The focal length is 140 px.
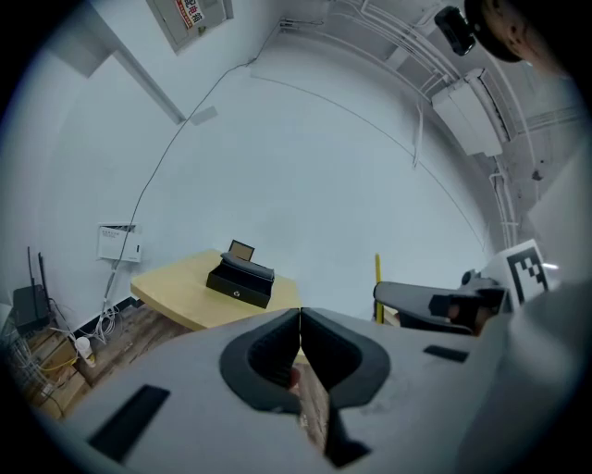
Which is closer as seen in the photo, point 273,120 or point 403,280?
point 273,120

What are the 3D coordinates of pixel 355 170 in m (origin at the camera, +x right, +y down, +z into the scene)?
(0.426, -0.480, 0.918)

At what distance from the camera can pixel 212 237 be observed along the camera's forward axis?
813mm

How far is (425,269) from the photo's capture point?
1105 mm

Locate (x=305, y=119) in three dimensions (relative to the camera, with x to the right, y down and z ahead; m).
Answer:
(0.063, -0.849, 0.839)

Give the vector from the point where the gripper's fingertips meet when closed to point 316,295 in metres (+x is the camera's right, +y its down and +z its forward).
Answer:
(0.133, 0.367, 0.834)

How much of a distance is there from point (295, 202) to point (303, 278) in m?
0.51

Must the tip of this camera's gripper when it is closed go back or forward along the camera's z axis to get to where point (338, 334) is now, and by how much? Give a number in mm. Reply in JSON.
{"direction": "back", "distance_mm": 41}

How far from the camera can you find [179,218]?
0.77 metres

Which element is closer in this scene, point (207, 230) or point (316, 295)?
point (207, 230)

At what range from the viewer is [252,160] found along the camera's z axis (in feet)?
2.67

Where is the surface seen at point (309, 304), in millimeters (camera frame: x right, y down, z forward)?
(89, 484, 941)

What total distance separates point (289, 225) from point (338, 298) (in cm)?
64.5

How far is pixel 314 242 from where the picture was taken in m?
0.91

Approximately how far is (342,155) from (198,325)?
3.855 ft

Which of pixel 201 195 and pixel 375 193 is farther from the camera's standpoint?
pixel 375 193

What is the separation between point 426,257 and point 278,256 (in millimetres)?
1438

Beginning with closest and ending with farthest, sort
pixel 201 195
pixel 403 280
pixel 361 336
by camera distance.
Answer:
pixel 361 336 < pixel 201 195 < pixel 403 280

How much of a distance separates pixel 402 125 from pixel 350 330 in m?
1.78

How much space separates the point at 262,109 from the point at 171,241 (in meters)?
1.13

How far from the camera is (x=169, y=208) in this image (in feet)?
2.46

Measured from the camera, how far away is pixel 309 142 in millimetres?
857

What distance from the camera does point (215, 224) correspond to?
81.1 centimetres

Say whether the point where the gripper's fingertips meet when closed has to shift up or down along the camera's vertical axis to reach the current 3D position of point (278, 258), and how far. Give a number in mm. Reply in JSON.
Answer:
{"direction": "down", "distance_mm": 89}

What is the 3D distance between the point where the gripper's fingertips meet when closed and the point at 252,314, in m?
0.39

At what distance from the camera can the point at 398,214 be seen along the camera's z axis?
99.9cm

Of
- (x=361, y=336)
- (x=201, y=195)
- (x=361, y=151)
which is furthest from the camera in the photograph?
(x=361, y=151)
